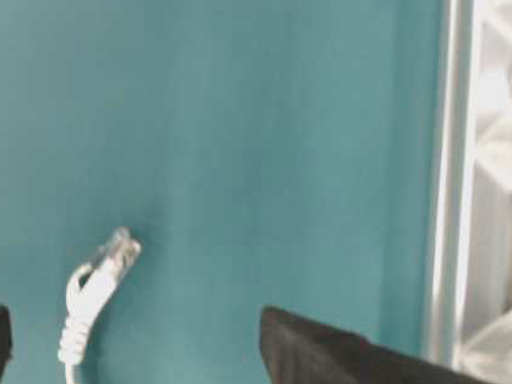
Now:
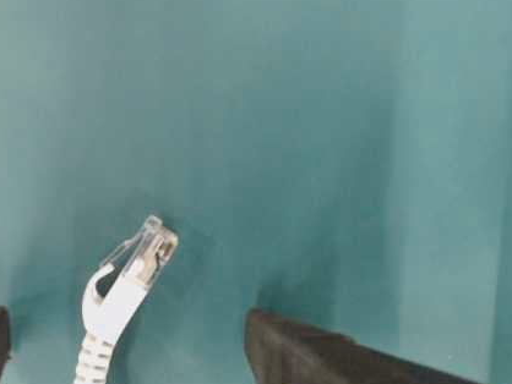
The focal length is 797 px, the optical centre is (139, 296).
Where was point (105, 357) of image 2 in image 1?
[83, 334]
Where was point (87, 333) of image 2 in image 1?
[69, 314]
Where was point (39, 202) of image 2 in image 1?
[35, 215]
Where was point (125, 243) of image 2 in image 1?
[100, 248]
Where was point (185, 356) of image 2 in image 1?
[147, 337]
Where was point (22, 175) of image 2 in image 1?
[23, 195]
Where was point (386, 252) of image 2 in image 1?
[302, 257]
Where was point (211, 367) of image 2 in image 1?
[167, 346]
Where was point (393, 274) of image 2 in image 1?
[308, 274]
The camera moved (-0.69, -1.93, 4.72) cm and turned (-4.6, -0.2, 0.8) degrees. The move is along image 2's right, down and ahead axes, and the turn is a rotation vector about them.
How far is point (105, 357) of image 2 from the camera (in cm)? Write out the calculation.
In image 1: (83, 334)
Lens distortion: small
With the camera's turn undone = (83, 334) rotated by (4.6, 0.2, -0.8) degrees = (86, 271)
Shift in y = 271 - 357 = -86 px
Pixels from centre = 271 - 296 = -25 px
Depth = (focal length × move down - pixels from centre × move ahead) / shift = (797 × (-1.93) - (-25) × 4.72) / (-86) = (-1538.21 - (-118)) / (-86) = -1420.21 / (-86) = 16.5 cm
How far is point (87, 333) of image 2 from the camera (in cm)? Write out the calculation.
In image 1: (69, 314)
Lens distortion: small
With the camera's turn undone = (69, 314) rotated by (4.6, 0.2, -0.8) degrees = (72, 251)
Shift in y = 251 - 333 = -82 px
Pixels from centre = 251 - 296 = -45 px
Depth = (focal length × move down - pixels from centre × move ahead) / shift = (797 × (-1.93) - (-45) × 4.72) / (-82) = (-1538.21 - (-212.4)) / (-82) = -1325.81 / (-82) = 16.2 cm
